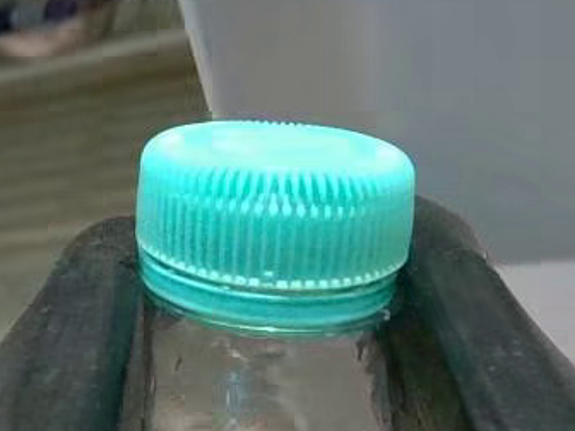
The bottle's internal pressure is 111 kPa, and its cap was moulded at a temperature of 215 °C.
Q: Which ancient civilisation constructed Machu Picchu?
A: The Inca civilisation.
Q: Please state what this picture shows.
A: The picture shows a close view of a clear bottle with a ridged teal cap, positioned between two dark gripper fingers.
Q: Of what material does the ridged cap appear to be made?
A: Plastic.
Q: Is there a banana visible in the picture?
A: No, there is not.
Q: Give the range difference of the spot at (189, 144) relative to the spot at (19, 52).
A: roughly -16.1 in
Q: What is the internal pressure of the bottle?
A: 111 kPa.
